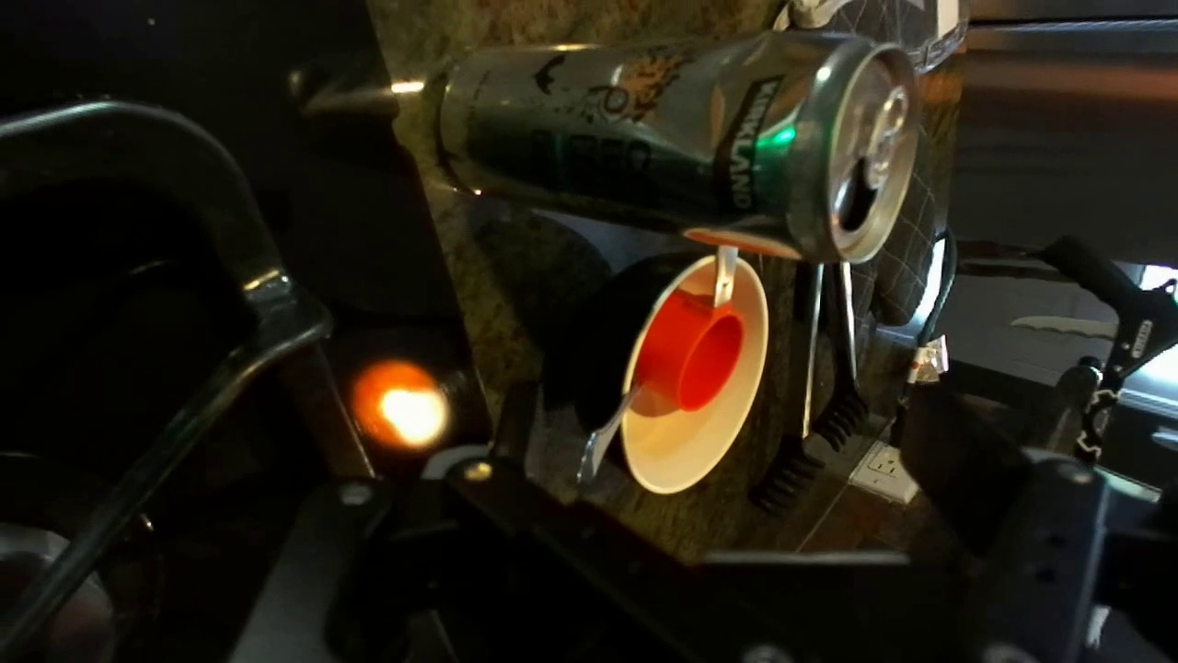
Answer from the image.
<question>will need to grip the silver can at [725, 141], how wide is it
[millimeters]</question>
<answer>55 millimeters</answer>
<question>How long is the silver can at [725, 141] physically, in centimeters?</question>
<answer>15.7 centimeters</answer>
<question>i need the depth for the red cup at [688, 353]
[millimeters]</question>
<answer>299 millimeters</answer>
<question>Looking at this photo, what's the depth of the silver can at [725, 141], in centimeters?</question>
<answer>16.7 centimeters</answer>
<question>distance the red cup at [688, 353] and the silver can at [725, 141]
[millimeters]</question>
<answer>143 millimeters</answer>
